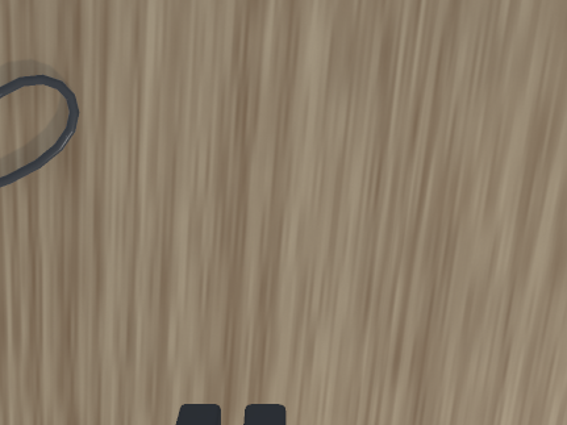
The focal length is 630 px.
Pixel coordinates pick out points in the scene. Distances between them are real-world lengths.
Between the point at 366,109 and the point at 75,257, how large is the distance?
0.13 metres

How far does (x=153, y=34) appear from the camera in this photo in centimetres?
24.0

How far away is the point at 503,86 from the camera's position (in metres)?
0.24

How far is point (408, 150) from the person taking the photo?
0.25m

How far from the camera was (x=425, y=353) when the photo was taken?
0.884 feet

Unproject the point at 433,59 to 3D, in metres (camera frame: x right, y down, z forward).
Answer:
(0.057, -0.058, 0.241)

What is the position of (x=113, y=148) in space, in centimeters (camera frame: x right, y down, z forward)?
(-6.7, -2.5, 25.0)

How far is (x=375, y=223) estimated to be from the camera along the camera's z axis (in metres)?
0.26

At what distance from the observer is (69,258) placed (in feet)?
0.86

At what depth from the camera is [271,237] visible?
258 mm

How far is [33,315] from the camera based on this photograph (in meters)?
0.27

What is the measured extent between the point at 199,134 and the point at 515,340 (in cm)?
15.7

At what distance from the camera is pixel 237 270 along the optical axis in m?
0.26

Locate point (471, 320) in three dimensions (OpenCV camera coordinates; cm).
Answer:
(7.9, 4.5, 26.6)
